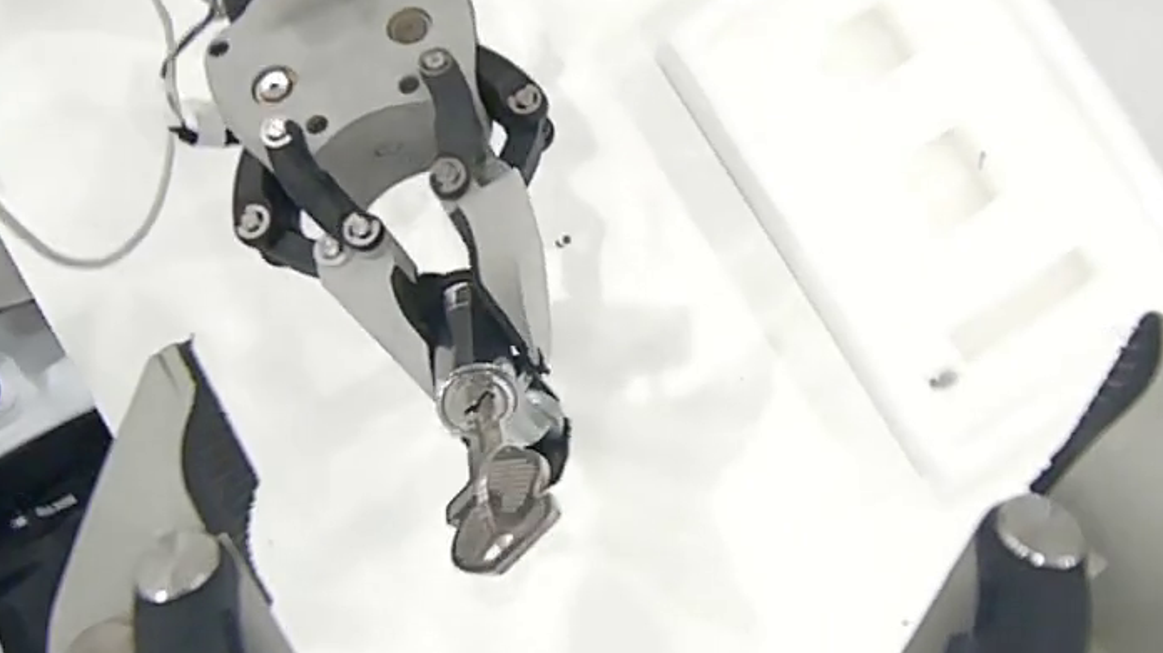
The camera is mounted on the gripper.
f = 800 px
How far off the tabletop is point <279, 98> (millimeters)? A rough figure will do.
It's 274 mm up.

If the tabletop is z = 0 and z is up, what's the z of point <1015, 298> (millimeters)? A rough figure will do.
It's 27 mm up.

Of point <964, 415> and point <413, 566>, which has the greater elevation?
It's point <964, 415>.

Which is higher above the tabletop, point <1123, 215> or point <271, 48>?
Point <271, 48> is higher.

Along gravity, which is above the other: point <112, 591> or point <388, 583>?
Point <112, 591> is higher.

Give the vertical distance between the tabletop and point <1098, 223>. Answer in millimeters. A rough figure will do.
It's 29 mm up.

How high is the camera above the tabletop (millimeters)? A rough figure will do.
The camera is at 484 mm.

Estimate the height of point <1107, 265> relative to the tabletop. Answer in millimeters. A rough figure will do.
Its height is 29 mm.

